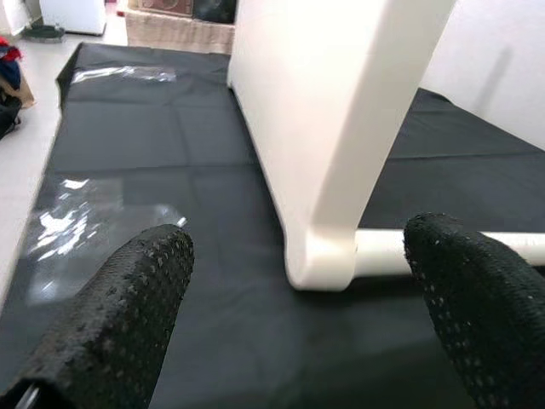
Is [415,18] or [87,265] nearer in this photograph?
[415,18]

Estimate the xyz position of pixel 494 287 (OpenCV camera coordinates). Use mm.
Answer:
(41, 16, 66)

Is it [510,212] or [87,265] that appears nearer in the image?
[87,265]

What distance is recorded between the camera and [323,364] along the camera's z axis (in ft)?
0.707

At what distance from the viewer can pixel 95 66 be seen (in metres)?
0.643

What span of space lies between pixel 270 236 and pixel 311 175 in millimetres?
80

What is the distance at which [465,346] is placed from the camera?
0.074m

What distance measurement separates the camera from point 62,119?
45.4cm

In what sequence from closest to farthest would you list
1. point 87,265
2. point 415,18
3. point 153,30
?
1. point 415,18
2. point 87,265
3. point 153,30

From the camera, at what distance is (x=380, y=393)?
20.8 centimetres

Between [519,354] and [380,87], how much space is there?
6.46 inches

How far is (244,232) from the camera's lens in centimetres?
30.9

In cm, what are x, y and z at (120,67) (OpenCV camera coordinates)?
(-29.5, -25.6, 65.4)

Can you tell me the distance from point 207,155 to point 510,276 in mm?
387

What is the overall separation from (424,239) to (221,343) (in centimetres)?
16.5

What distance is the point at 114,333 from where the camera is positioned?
58 mm

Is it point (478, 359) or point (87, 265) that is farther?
point (87, 265)

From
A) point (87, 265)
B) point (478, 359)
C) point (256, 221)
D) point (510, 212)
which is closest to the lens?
point (478, 359)

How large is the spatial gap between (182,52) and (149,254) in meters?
0.864

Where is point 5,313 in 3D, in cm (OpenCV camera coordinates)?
(-16.8, 6.8, 21.5)

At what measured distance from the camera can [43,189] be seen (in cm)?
32.3

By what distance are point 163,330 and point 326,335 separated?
0.176 meters

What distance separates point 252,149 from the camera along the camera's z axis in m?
0.457
